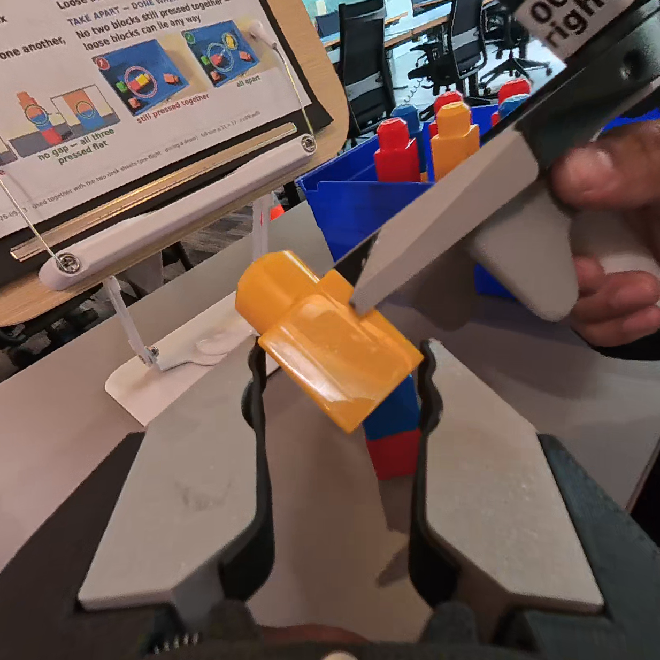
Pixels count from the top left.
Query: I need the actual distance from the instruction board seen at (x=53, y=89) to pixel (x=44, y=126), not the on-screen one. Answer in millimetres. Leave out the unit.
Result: 24
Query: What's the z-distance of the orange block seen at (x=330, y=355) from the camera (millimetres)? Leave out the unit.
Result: 123
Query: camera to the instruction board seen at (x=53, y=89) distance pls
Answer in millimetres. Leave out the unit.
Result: 278
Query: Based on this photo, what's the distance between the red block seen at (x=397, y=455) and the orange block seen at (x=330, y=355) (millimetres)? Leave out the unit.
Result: 140
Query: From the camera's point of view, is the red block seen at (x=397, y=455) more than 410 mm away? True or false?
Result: false
